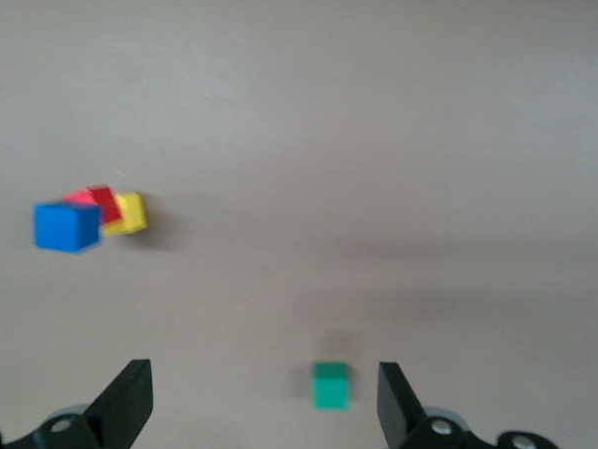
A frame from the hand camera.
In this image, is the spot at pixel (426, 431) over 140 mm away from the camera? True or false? false
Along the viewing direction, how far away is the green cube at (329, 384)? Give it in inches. about 20.9 in
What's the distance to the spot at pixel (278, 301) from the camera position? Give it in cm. about 57.3 cm
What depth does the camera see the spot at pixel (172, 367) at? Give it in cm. about 60.1 cm
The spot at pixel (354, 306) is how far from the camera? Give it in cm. about 56.9 cm
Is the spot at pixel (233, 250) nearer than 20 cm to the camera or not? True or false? false
